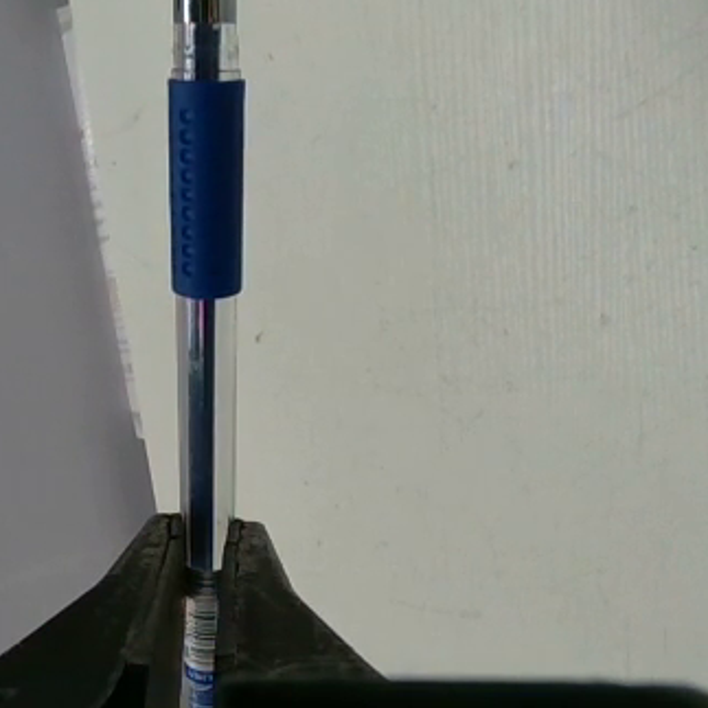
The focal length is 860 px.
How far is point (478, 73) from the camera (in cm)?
33.6
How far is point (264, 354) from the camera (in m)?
0.50
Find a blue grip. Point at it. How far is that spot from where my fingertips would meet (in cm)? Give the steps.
Where the fingertips would meet: at (209, 539), depth ≈ 14.9 cm
Blue grip: at (204, 117), depth ≈ 11.2 cm
Forward = object depth − fingertip depth = 11.2 − 14.9 = -3.7 cm
Right of the fingertips ≈ 0.1 cm
Down from the fingertips ≈ -5.9 cm
Distance = √(forward² + right² + down²) = √((-3.7)² + 0.1² + (-5.9)²) = 7.0 cm
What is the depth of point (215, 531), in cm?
13.8
